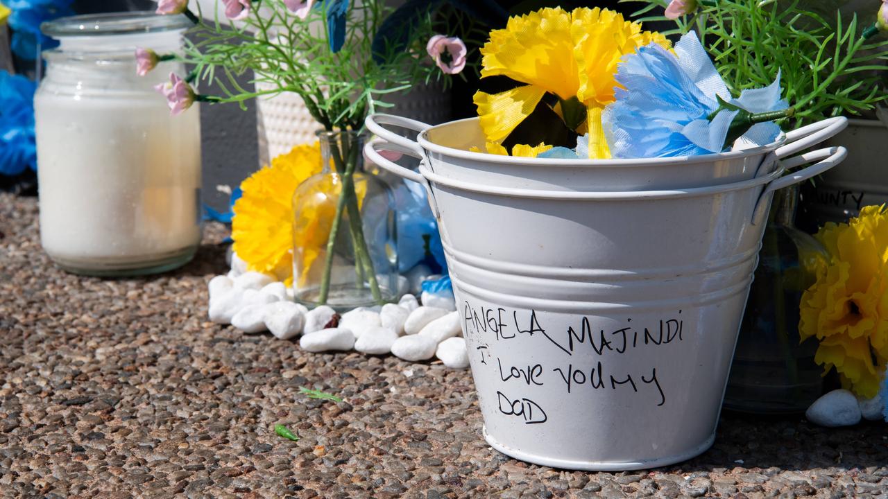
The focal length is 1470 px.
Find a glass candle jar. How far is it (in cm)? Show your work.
Position in the image: (116, 149)
Endpoints: (105, 14), (126, 274)
Size in pixels = √((126 - 105)² + (274 - 14)²) = 261 px
Real size ≈ 14.2 cm
Distance = focal length × real size / size in pixels = 1470 × 14.2 / 261 = 80.0 cm
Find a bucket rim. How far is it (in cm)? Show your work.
Position in the image: (584, 163)
Endpoints: (416, 141), (779, 147)
Size in pixels = √((779 - 416)² + (147 - 141)²) = 363 px
Real size ≈ 13.1 cm
Distance = focal length × real size / size in pixels = 1470 × 13.1 / 363 = 53.0 cm
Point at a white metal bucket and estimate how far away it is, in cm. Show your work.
Position in the image: (599, 309)
Endpoints: (460, 312), (745, 299)
Size in pixels = √((745 - 460)² + (312 - 299)²) = 285 px
Real size ≈ 10.7 cm
Distance = focal length × real size / size in pixels = 1470 × 10.7 / 285 = 55.2 cm
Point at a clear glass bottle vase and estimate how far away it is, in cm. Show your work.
Position in the image: (777, 321)
Endpoints: (768, 412), (793, 186)
Size in pixels = √((793 - 768)² + (412 - 186)²) = 227 px
Real size ≈ 9.4 cm
Distance = focal length × real size / size in pixels = 1470 × 9.4 / 227 = 60.9 cm
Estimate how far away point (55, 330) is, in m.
0.727
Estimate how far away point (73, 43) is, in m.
0.802
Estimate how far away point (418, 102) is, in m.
0.810
